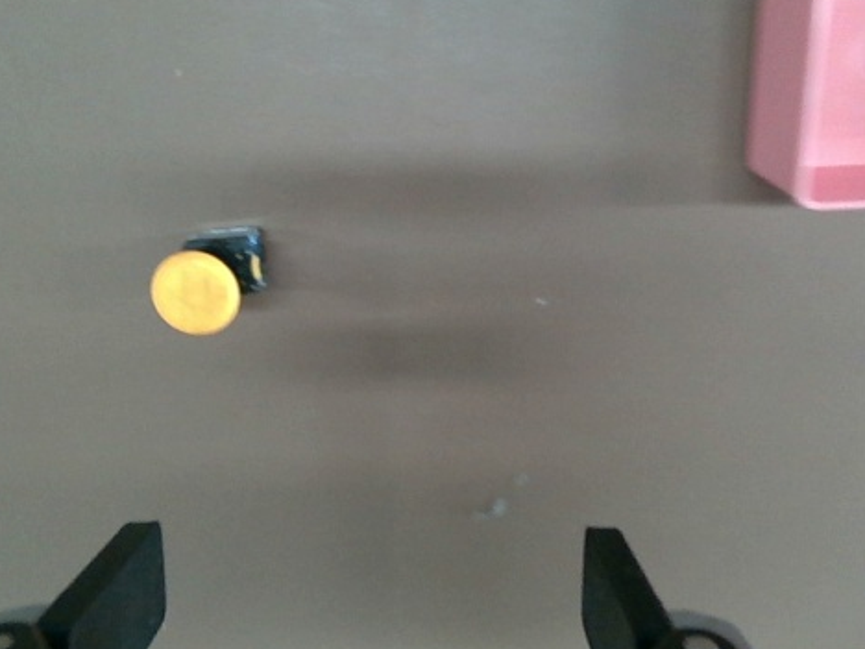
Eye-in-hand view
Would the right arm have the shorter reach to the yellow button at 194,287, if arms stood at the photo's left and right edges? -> no
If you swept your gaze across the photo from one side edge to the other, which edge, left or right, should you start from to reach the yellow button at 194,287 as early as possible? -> left
